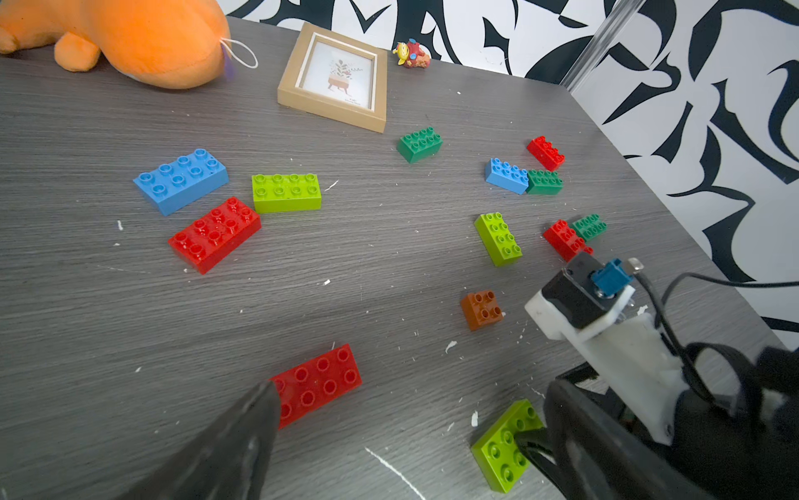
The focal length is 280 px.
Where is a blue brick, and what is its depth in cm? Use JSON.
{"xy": [181, 181], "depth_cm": 25.1}
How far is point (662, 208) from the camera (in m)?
0.577
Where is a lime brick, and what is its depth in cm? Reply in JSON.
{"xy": [500, 459], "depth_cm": 22.0}
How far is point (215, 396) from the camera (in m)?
0.198
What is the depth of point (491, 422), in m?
0.250
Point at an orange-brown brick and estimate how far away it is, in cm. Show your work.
Position in the image: (481, 309)
Edges: (465, 314), (496, 302)
Apparent span = sqrt((496 - 465)^2 + (314 - 302)^2) = 33 px
Physical span: about 3.6 cm
Distance from the camera = focal length * physical span / apparent span = 280 * 3.6 / 33 = 30.5 cm
